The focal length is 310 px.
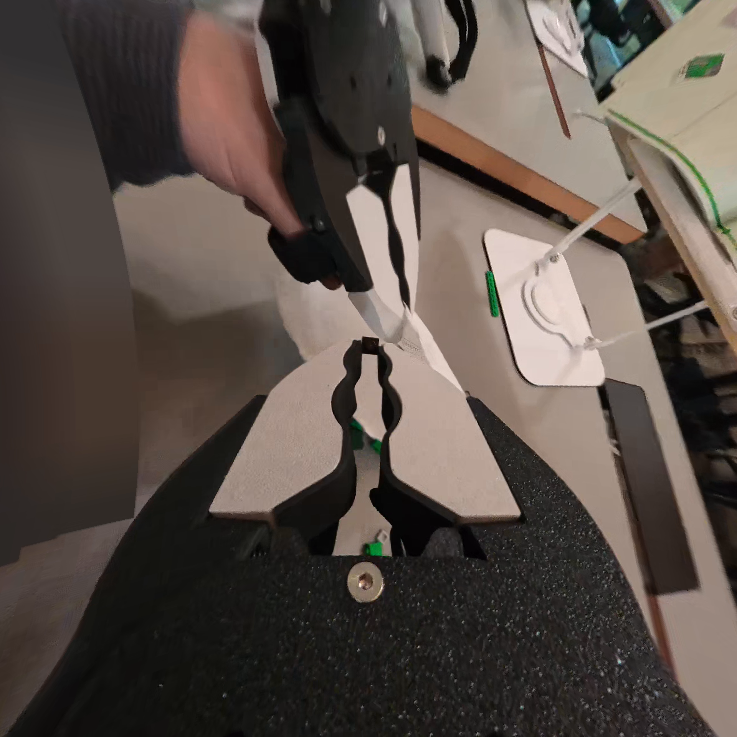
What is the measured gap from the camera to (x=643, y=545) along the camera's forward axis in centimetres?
35.9

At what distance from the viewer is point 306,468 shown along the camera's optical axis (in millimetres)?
72

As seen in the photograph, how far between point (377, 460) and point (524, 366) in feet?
0.731

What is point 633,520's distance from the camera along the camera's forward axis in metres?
0.370

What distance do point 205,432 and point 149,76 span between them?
0.607 ft

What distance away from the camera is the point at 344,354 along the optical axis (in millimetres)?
114

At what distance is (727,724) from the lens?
0.322m

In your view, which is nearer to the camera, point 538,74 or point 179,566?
point 179,566

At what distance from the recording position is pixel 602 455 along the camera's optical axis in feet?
1.236

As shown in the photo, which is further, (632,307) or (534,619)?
(632,307)

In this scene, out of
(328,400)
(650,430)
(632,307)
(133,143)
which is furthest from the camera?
(632,307)

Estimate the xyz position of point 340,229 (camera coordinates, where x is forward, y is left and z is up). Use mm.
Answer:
(119, 11, 53)

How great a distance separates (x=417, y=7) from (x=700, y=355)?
272.9 centimetres

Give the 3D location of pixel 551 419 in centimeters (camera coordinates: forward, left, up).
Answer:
(36.1, -21.4, -5.9)

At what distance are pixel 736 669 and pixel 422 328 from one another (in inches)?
22.16

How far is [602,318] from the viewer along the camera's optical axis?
0.479 m

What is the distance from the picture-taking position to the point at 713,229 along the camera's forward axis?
26.3cm
